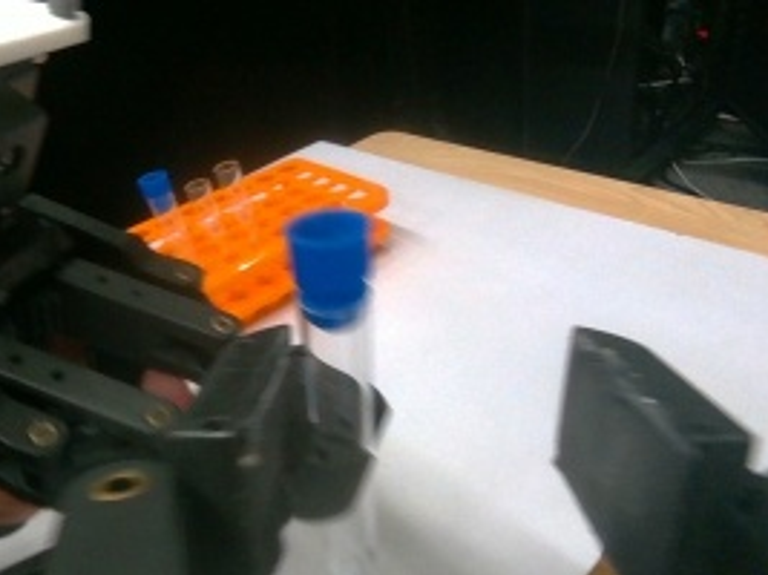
- depth at the blue cap seen at 329,234: 11cm
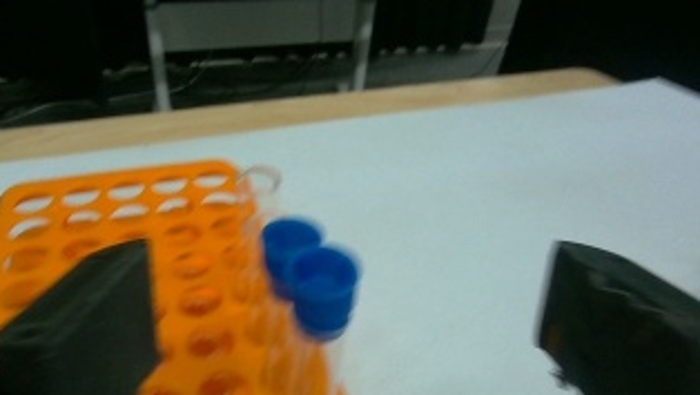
- depth at the blue cap seen at 322,275: 11cm
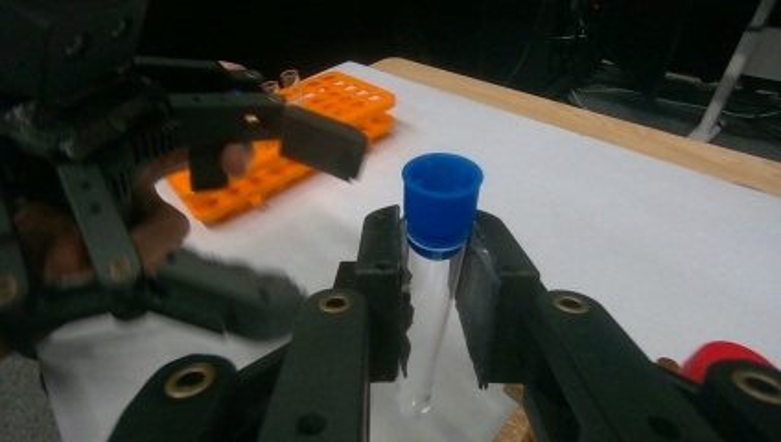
- depth at the blue cap: 7cm
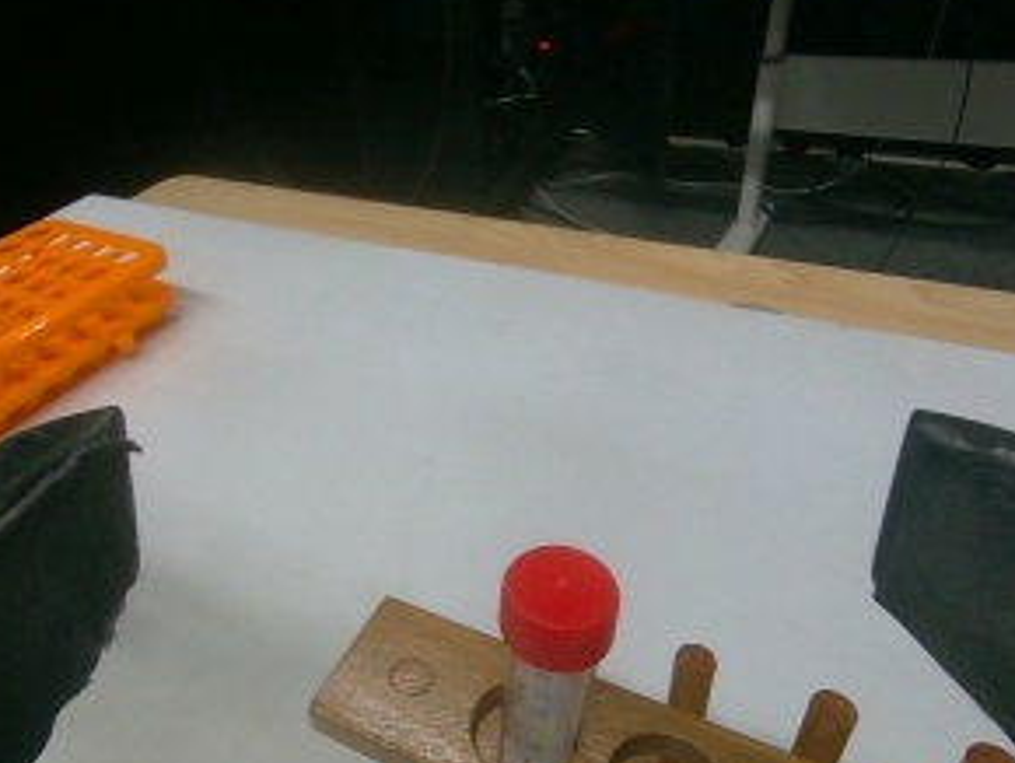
- depth at the red cap seen at 558,596: 13cm
